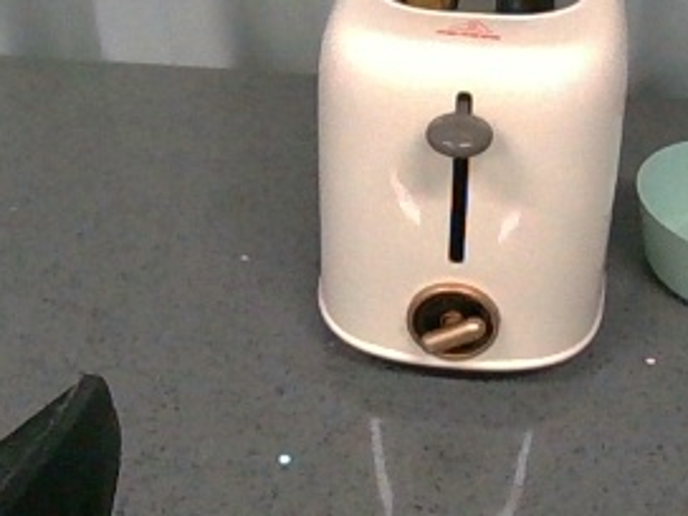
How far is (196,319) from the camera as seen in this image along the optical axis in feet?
1.633

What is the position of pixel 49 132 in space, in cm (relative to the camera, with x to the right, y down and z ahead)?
(-19.0, -8.2, 66.5)

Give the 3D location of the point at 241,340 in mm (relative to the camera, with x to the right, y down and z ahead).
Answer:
(-47, 38, 484)

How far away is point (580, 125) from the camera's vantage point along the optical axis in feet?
1.221

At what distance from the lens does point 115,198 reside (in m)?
0.593

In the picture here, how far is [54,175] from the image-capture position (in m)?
0.618

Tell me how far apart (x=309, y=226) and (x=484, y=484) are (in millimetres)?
205

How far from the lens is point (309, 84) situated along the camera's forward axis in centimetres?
72.0

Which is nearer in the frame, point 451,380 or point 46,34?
point 451,380

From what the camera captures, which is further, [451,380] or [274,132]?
[274,132]

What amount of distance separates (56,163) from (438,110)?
13.14 inches

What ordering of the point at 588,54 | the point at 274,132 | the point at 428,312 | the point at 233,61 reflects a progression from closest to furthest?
the point at 588,54, the point at 428,312, the point at 274,132, the point at 233,61

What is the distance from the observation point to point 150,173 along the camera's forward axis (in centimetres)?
61.8

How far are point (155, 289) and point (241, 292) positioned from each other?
0.044m

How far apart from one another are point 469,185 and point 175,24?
406 millimetres

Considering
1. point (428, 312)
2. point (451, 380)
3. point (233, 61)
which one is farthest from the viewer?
point (233, 61)

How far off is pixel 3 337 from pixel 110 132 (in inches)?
8.22

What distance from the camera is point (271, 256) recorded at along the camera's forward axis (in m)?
0.539

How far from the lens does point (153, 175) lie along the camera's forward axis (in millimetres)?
615

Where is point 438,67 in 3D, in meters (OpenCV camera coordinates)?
(0.035, -0.070, 0.368)

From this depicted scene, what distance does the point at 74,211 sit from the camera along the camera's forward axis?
1.914ft

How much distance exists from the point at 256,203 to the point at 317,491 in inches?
8.75
